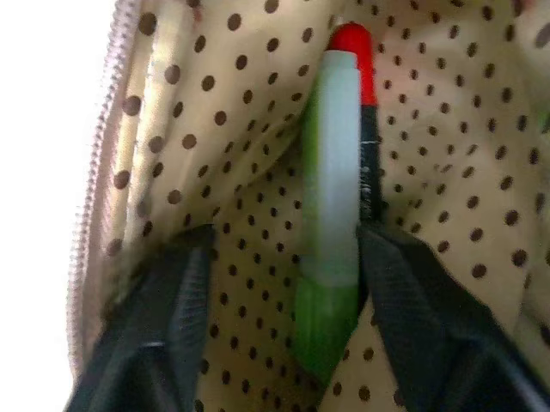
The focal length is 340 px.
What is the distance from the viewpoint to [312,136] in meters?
0.113

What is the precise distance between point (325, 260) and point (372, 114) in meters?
0.054

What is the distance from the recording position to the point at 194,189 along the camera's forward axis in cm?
8.6

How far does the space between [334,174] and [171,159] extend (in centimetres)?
5.5

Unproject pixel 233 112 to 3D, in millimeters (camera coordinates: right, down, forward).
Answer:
(-9, -23, 84)

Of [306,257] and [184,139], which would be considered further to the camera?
[306,257]

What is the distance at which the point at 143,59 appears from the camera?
6.5cm

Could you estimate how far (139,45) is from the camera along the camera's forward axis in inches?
2.51

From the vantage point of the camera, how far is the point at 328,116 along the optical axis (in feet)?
0.362

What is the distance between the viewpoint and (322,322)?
0.108 meters

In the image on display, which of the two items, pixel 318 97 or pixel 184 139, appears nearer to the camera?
pixel 184 139

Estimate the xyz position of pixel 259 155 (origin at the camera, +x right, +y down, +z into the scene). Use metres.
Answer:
(-0.004, -0.017, 0.112)

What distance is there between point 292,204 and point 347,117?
0.037 meters

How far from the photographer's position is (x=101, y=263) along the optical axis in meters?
0.070

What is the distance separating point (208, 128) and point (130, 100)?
19 mm

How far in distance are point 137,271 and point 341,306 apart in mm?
63

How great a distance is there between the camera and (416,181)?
0.409ft

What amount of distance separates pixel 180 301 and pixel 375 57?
0.372 ft

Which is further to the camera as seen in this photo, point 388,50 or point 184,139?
point 388,50

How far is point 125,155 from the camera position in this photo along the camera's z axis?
0.068 meters

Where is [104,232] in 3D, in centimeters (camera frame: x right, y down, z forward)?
(-3.4, 0.5, 6.9)
